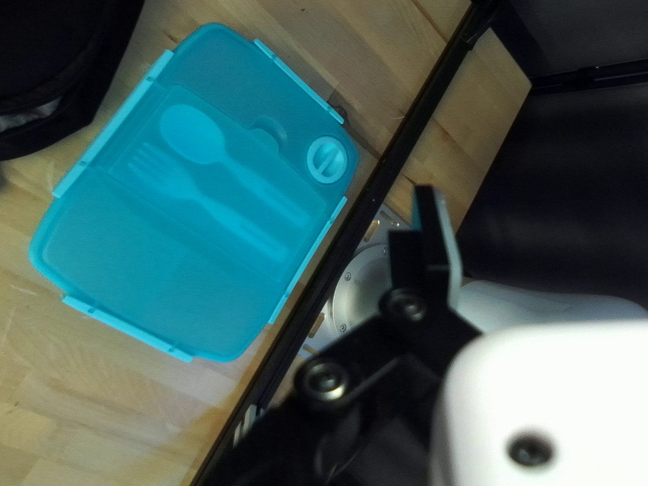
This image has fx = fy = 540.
will need to grip the lunch box, how wide is it
Somewhere near 9.5 inches.

Find the depth of the lunch box.
Roughly 15.9 inches.

